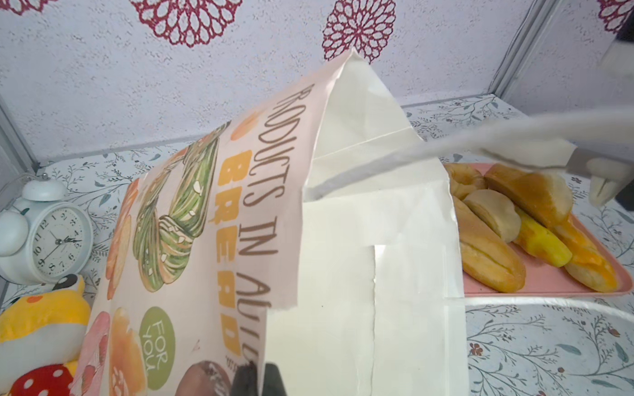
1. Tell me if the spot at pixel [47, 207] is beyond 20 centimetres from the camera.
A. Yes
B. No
A
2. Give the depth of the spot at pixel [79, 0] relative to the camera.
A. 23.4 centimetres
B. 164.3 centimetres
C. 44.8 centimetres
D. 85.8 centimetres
C
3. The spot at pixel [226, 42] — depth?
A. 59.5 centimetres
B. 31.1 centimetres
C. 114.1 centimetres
A
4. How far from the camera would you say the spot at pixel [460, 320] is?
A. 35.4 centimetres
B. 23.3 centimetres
B
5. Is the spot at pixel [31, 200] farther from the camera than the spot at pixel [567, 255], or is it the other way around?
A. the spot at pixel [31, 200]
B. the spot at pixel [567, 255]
B
